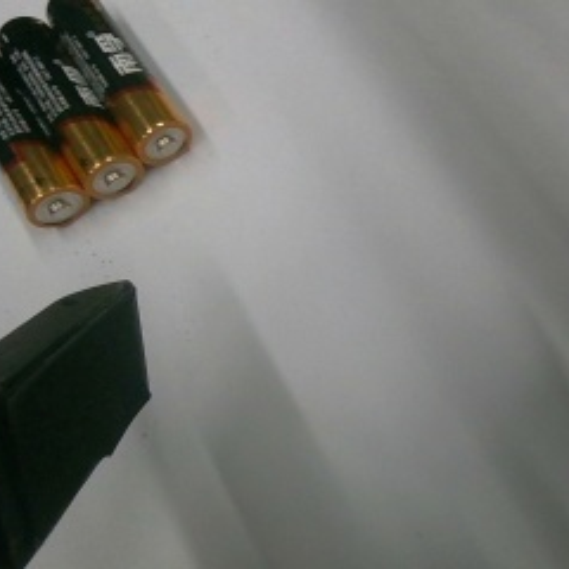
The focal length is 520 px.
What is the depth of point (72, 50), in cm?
12.3
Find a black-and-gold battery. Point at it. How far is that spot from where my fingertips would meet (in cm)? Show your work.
Where the fingertips would meet: pixel (393, 314), depth ≈ 11.2 cm
Black-and-gold battery: pixel (107, 167), depth ≈ 11.5 cm
Forward = object depth − fingertip depth = 11.5 − 11.2 = 0.3 cm
Right of the fingertips ≈ -6.4 cm
Down from the fingertips ≈ -3.3 cm
Straight-line distance = √(forward² + right² + down²) = √(0.3² + (-6.4)² + (-3.3)²) = 7.2 cm
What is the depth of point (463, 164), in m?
0.12
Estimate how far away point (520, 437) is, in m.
0.11
